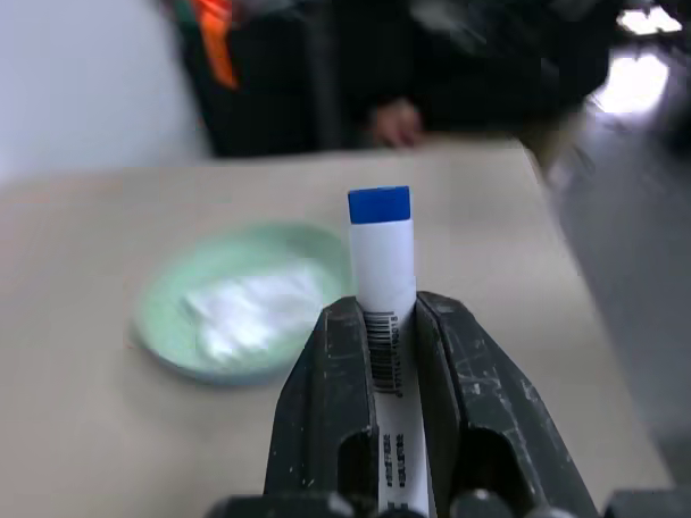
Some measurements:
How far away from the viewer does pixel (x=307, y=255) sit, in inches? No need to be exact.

17 inches

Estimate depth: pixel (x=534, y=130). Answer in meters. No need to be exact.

0.89 meters

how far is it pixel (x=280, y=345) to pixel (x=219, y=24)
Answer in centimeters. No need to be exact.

95 centimeters

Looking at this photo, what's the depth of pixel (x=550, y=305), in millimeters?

365 millimeters

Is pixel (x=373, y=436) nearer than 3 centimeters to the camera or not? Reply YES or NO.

NO

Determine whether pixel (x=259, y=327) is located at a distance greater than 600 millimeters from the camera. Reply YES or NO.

NO

